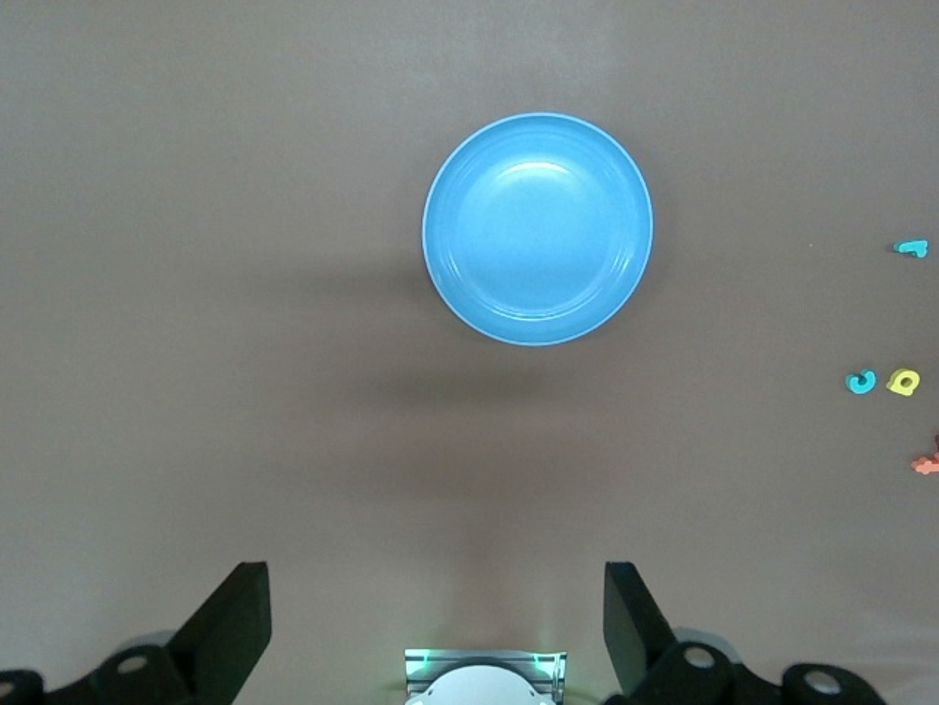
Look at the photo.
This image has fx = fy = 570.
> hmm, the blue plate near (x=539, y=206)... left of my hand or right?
Right
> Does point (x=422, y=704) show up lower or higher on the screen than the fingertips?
Lower
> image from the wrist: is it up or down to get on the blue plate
Up
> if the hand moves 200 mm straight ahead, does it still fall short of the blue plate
Yes
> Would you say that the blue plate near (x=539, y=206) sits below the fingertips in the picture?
No
